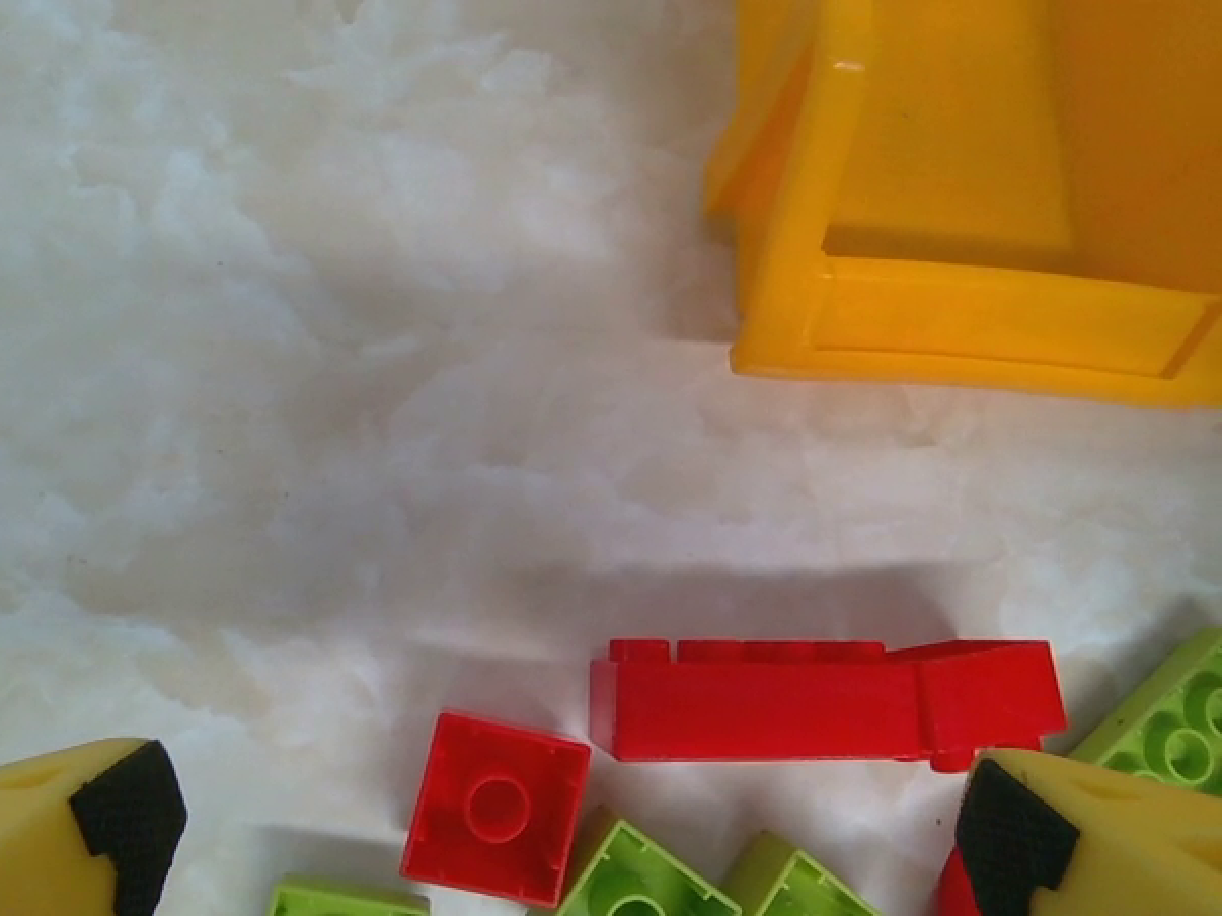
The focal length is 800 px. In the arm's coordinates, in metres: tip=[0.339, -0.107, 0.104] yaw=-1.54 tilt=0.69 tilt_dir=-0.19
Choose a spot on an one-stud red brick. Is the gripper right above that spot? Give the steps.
One-stud red brick: at (499, 807)
Going straight down, the gripper lands at: (504, 735)
Gap right in the image ≈ 0.000 m
Gap up in the image ≈ -0.014 m
Image right, in the arm's axes = (cos(yaw), sin(yaw)) = (cos(-1.54), sin(-1.54)) = (0.031, -1.000)
Image up, in the arm's axes = (-sin(yaw), cos(yaw)) = (1.000, 0.031)
Move = gap right * image right + gap up * image up = 0.000 * (0.031, -1.000) + (-0.014) * (1.000, 0.031) = (-0.014, 0.000) m
Goal = tip + move = (0.339, -0.107) + (-0.014, 0.000) = (0.325, -0.107) m
Distance to move = sqrt((-0.014)^2 + 0.000^2) = 0.014 m
Lined up (within 0.02 m)? 0.014 < 0.02, so yes
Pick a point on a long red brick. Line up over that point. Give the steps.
Long red brick: at (817, 700)
Going straight down, the gripper lands at: (504, 735)
Gap right in the image ≈ 0.062 m
Gap up in the image ≈ 0.007 m
Image right, in the arm's axes = (cos(yaw), sin(yaw)) = (cos(-1.54), sin(-1.54)) = (0.031, -1.000)
Image up, in the arm's axes = (-sin(yaw), cos(yaw)) = (1.000, 0.031)
Move = gap right * image right + gap up * image up = 0.062 * (0.031, -1.000) + 0.007 * (1.000, 0.031) = (0.009, -0.062) m
Goal = tip + move = (0.339, -0.107) + (0.009, -0.062) = (0.348, -0.169) m
Distance to move = sqrt(0.009^2 + (-0.062)^2) = 0.063 m
Lined up before moving (within 0.02 m)? 0.063 >= 0.02, so no
